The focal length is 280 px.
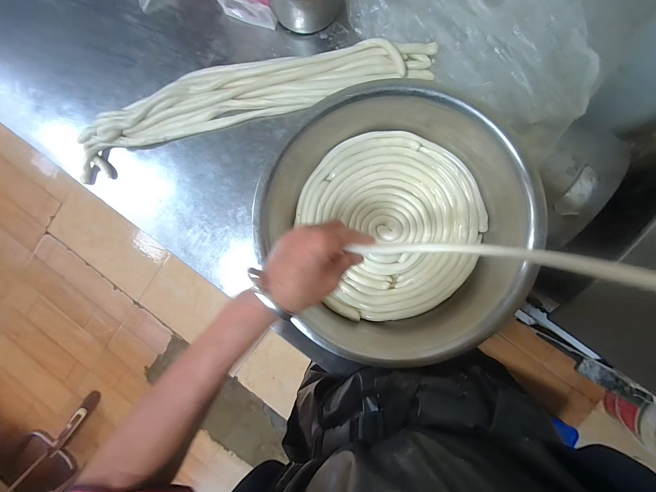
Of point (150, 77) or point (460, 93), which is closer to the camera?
point (460, 93)

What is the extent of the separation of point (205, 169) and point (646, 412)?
161.9 cm

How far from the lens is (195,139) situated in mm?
502

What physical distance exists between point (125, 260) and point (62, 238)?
12.47 inches

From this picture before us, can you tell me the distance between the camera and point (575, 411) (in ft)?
3.986

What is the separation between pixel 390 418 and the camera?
291 millimetres

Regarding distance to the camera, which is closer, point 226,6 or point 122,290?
point 226,6

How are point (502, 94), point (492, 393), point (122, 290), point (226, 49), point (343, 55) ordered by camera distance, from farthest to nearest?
point (122, 290), point (226, 49), point (343, 55), point (502, 94), point (492, 393)

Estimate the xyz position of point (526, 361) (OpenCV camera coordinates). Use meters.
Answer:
(0.866, 0.506, 1.237)

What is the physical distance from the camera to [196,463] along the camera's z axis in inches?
52.40

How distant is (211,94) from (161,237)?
0.881 ft

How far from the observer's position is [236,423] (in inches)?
56.71

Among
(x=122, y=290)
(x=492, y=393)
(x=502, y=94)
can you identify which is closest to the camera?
(x=492, y=393)

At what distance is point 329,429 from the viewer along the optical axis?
33.3cm

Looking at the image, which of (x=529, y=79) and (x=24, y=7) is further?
(x=24, y=7)

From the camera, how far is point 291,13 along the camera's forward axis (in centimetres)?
45.8

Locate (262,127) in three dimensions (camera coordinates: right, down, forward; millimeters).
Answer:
(-112, -205, 488)

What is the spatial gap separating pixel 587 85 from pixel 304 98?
428 millimetres

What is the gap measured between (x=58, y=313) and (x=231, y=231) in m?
1.609

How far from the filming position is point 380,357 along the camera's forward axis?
1.186 feet

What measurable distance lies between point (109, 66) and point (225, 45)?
0.711 feet

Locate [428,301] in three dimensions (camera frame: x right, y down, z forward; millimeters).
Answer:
(150, 83, 423)

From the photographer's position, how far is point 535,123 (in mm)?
437
